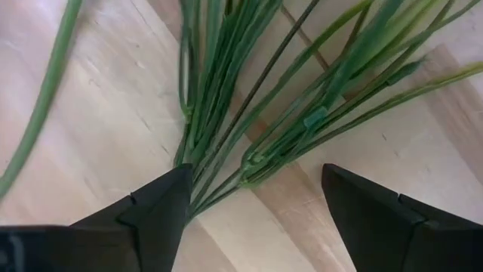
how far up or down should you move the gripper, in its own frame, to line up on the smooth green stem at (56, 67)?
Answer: It's 0.045 metres up.
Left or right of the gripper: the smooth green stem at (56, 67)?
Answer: The answer is left.
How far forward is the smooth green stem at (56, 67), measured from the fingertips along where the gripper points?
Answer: Around 0.027 metres forward.
